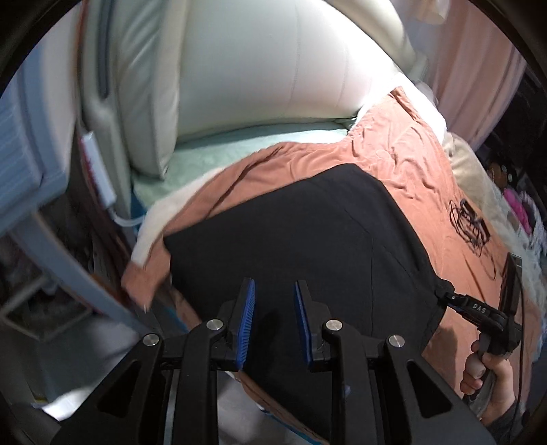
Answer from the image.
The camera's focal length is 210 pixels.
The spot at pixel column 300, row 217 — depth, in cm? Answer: about 20.1cm
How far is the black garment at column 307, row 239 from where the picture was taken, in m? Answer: about 0.184m
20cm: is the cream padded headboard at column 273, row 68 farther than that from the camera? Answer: yes
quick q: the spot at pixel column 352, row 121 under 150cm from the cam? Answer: yes
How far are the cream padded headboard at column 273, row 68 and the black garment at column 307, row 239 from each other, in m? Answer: about 0.312m
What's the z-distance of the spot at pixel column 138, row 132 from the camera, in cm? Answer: about 19.8cm
